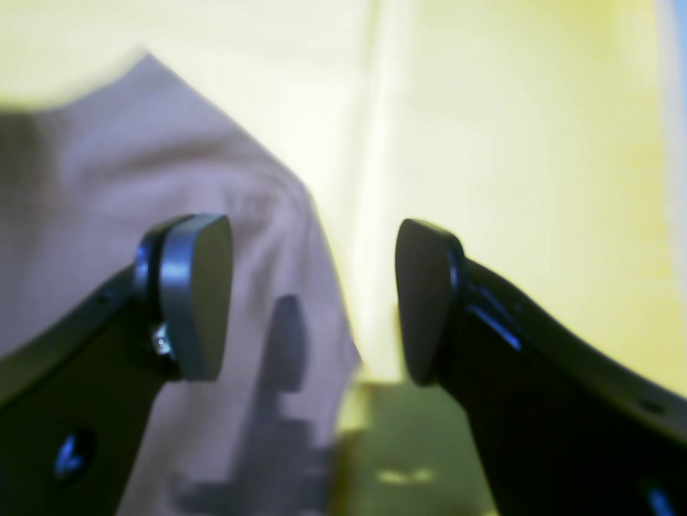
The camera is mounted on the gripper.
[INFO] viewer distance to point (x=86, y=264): 8 inches
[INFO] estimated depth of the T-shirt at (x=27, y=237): 8 inches
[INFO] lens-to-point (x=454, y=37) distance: 12 inches
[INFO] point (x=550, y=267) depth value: 10 inches
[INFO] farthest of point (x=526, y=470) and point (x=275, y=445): Point (x=275, y=445)
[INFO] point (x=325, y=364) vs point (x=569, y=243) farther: Point (x=569, y=243)
